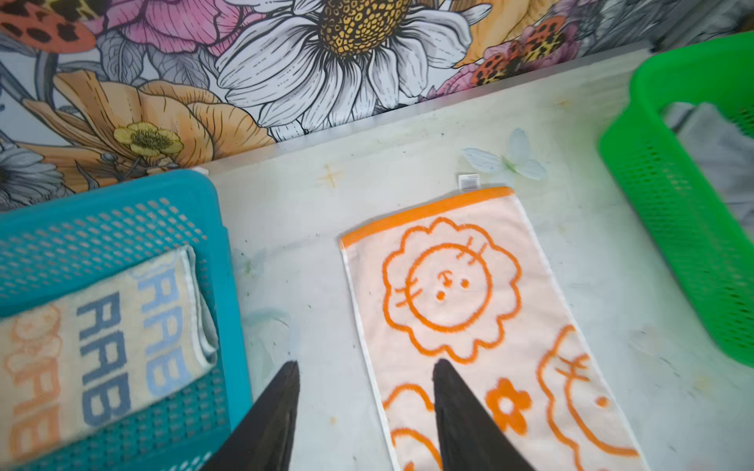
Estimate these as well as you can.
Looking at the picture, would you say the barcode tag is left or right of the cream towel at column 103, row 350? right
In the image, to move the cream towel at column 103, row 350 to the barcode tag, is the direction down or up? up
